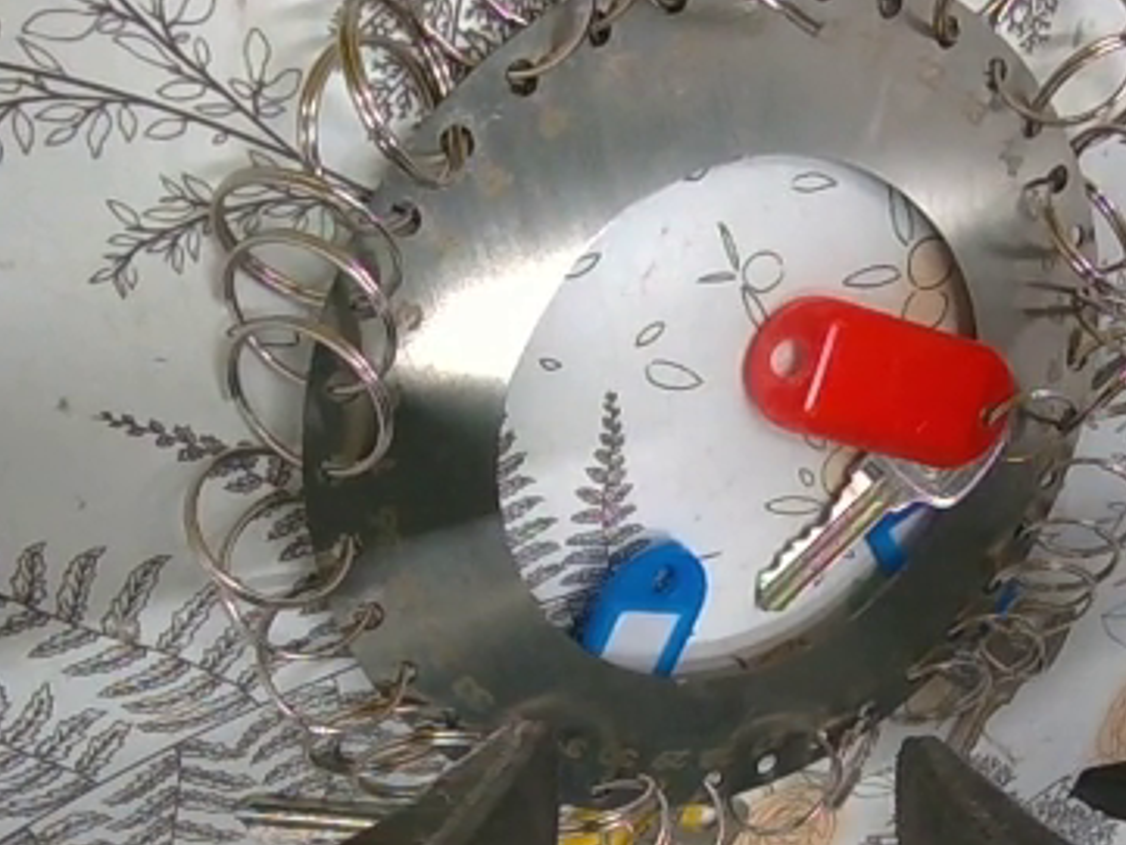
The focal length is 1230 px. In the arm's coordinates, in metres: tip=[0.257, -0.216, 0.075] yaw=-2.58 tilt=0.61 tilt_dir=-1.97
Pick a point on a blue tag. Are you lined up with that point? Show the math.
Blue tag: at (650, 597)
Spot straight below the gripper: (541, 555)
Offset right in the picture ≈ 0.016 m
Offset up in the picture ≈ -0.010 m
Picture right, in the arm's axes = (cos(yaw), sin(yaw)) = (cos(-2.58), sin(-2.58)) = (-0.846, -0.533)
Picture up, in the arm's axes = (-sin(yaw), cos(yaw)) = (0.533, -0.846)
Move = offset right × picture right + offset up × picture up = 0.016 × (-0.846, -0.533) + (-0.010) × (0.533, -0.846) = (-0.019, 0.000) m
Target = tip + move = (0.257, -0.216) + (-0.019, 0.000) = (0.238, -0.216) m
Distance to move = √((-0.019)² + 0.000²) = 0.019 m
Lined up (within 0.02 m)? 0.019 < 0.02, so yes
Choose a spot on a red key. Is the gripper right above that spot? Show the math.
Red key: at (853, 375)
Spot straight below the gripper: (541, 555)
Offset right in the picture ≈ 0.051 m
Offset up in the picture ≈ 0.023 m
Picture right, in the arm's axes = (cos(yaw), sin(yaw)) = (cos(-2.58), sin(-2.58)) = (-0.846, -0.533)
Picture up, in the arm's axes = (-sin(yaw), cos(yaw)) = (0.533, -0.846)
Move = offset right × picture right + offset up × picture up = 0.051 × (-0.846, -0.533) + 0.023 × (0.533, -0.846) = (-0.031, -0.047) m
Target = tip + move = (0.257, -0.216) + (-0.031, -0.047) = (0.226, -0.263) m
Distance to move = √((-0.031)² + (-0.047)²) = 0.056 m
Lined up (within 0.02 m)? 0.056 ≥ 0.02, so no
